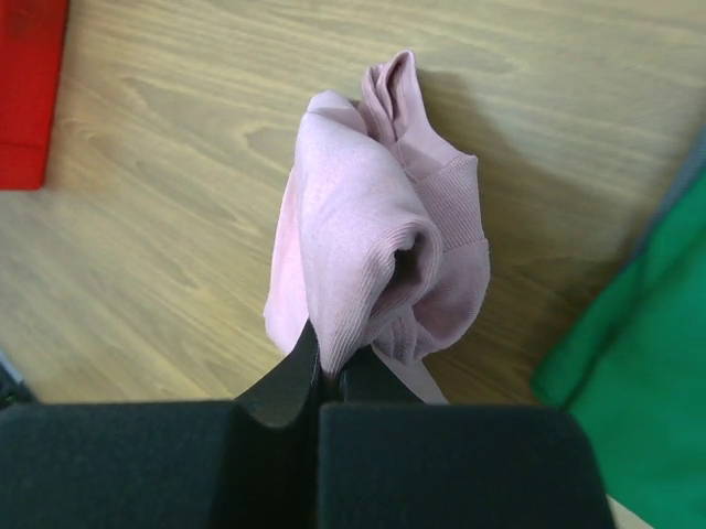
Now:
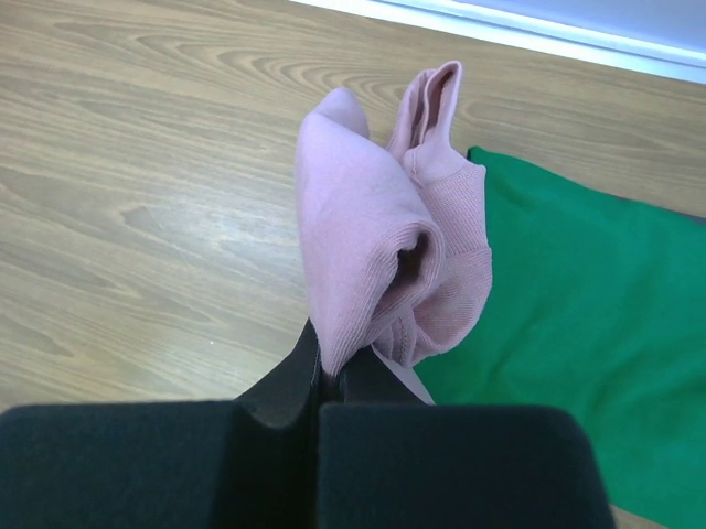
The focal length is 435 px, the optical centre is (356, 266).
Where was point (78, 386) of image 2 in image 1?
[202, 321]
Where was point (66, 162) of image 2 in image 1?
[196, 74]
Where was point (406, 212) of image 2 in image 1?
moved
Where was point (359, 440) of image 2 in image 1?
on the gripper
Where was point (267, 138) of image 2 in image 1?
[420, 29]
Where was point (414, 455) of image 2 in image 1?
on the gripper
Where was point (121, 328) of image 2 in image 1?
[241, 268]
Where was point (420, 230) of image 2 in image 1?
moved
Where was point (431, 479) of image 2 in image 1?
on the gripper
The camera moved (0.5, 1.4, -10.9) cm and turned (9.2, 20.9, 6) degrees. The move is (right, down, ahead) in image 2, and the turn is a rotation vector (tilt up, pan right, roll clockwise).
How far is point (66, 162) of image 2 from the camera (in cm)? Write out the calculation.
Match in image 1: (196, 74)
Lens distortion: small
Without the rotation = (196, 74) rotated by (-9.2, -20.9, -6) degrees = (-26, 147)
Disparity in x = -26 − 66 = -92 px
Pixels from centre = -26 − 356 = -382 px
Depth = (focal length × move right − pixels from centre × move ahead) ÷ disparity = (435 × 0.5 − (-382) × (-10.9)) ÷ (-92) = (217.5 − 4163.8) ÷ (-92) = -3946.3 ÷ (-92) = 42.9 cm
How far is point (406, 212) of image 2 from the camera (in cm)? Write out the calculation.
Match in image 1: it moved, so can't triangulate
Depth ≈ 10.8 cm
